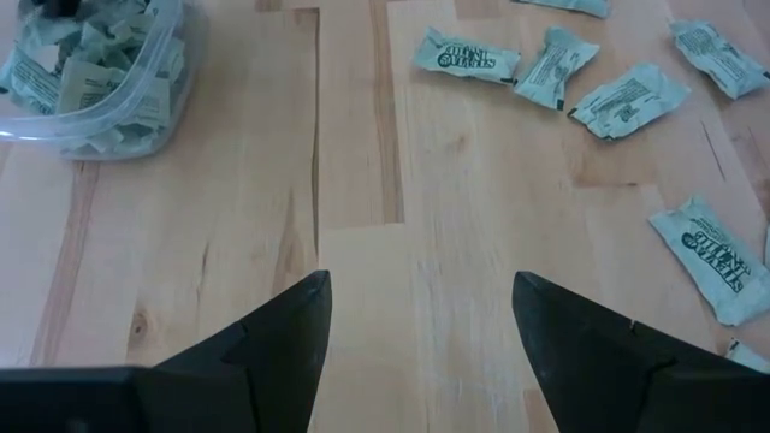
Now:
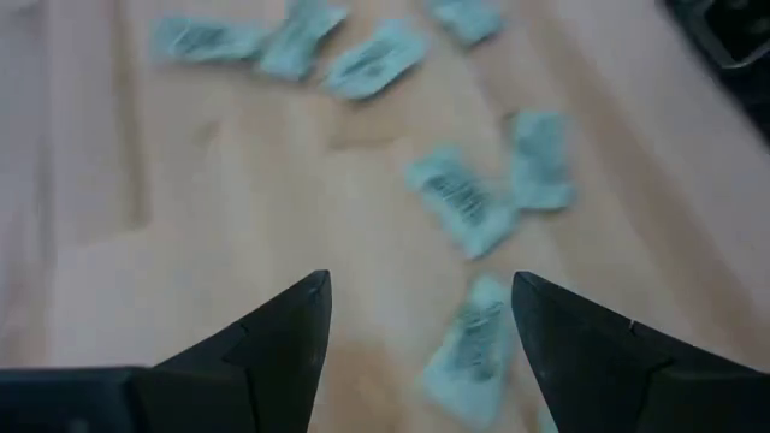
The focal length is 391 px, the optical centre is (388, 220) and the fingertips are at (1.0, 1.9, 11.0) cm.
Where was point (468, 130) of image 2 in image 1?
[723, 189]
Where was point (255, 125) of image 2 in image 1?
[503, 148]
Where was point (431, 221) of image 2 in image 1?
[677, 277]
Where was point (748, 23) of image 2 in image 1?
out of view
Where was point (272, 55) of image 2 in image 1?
[524, 83]
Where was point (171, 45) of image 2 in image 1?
[432, 59]
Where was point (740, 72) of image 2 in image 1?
out of view
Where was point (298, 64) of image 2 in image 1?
[552, 96]
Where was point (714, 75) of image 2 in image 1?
out of view
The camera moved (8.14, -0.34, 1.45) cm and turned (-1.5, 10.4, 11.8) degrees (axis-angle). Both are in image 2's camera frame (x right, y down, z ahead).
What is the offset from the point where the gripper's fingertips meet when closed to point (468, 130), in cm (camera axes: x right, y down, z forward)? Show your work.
Same point in image 1: (723, 189)
Lens distortion: small
Without the rotation = (723, 189) rotated by (1.5, -10.4, -11.8) degrees = (605, 130)
Disparity in x = 605 - 468 = 137 px
Pixels from centre = 605 - 388 = 217 px
Depth = (focal length * move right - pixels from centre * move ahead) / disparity = (391 * 8.14 - 217 * 1.45) / 137 = (3182.74 - 314.65) / 137 = 2868.09 / 137 = 20.9 cm
Right of the camera = (x - centre x) * depth / focal length = (468 - 388) * 20.9 / 391 = 4.3 cm
Down from the camera = (y - centre y) * depth / focal length = (130 - 220) * 20.9 / 391 = -4.8 cm
From the fingertips = (right, down, depth) - fingertips = (4.3, -4.8, 20.9) - (1.0, 1.9, 11.0) = (3.3, -6.7, 9.9) cm
Between the fingers? no
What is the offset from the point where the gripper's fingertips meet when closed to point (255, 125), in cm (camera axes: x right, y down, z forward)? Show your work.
Same point in image 1: (503, 148)
Lens distortion: small
Without the rotation = (503, 148) rotated by (1.5, -10.4, -11.8) degrees = (412, 126)
Disparity in x = 412 - 255 = 157 px
Pixels from centre = 412 - 388 = 24 px
Depth = (focal length * move right - pixels from centre * move ahead) / disparity = (391 * 8.14 - 24 * 1.45) / 157 = (3182.74 - 34.8) / 157 = 3147.94 / 157 = 20.1 cm
Right of the camera = (x - centre x) * depth / focal length = (255 - 388) * 20.1 / 391 = -6.8 cm
Down from the camera = (y - centre y) * depth / focal length = (125 - 220) * 20.1 / 391 = -4.9 cm
From the fingertips = (right, down, depth) - fingertips = (-6.8, -4.9, 20.1) - (1.0, 1.9, 11.0) = (-7.8, -6.8, 9.1) cm
Between the fingers? no
